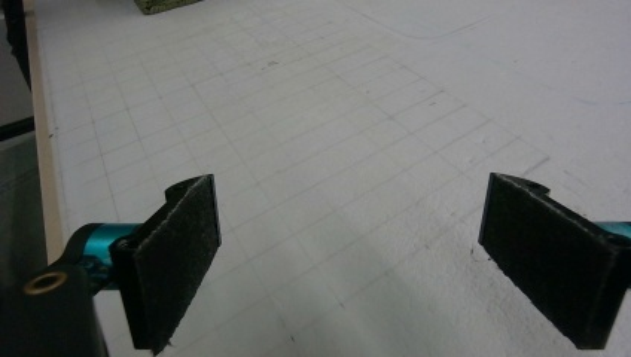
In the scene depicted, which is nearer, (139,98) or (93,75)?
(139,98)

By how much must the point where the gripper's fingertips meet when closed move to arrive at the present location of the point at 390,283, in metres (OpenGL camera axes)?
(0.023, -0.038, -0.025)

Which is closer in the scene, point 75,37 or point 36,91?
point 36,91

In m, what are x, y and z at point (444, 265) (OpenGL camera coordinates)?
(0.057, -0.038, -0.142)

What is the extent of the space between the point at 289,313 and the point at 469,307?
73mm

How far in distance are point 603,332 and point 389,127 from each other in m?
0.151

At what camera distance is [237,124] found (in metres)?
0.212

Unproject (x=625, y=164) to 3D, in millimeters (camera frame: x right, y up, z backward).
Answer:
(167, 7, -173)

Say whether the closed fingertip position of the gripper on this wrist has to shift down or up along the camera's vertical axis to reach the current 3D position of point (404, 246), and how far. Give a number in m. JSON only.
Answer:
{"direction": "down", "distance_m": 0.025}

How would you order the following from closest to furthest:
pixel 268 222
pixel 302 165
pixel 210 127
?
pixel 268 222, pixel 302 165, pixel 210 127

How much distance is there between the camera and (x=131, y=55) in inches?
11.04

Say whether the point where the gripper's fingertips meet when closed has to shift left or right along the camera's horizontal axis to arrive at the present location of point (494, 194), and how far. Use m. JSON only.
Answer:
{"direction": "right", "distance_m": 0.042}

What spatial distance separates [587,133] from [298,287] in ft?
0.623

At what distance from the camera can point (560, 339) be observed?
12.0cm

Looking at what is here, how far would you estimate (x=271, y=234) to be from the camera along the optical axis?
157mm

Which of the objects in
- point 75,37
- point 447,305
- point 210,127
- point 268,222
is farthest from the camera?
point 75,37

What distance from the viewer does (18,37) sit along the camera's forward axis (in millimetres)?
319

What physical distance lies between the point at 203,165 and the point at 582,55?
284 mm

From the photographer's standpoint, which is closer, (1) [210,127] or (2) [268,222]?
(2) [268,222]

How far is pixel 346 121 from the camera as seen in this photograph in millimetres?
208

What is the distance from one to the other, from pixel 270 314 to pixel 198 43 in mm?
251

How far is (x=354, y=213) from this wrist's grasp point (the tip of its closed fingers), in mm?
52

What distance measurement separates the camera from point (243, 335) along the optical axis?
0.418 ft

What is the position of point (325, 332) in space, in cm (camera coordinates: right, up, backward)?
(0.4, -6.1, -12.7)

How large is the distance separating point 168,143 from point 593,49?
31.7 centimetres

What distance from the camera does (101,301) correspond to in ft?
0.435

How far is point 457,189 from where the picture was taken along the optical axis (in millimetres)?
168
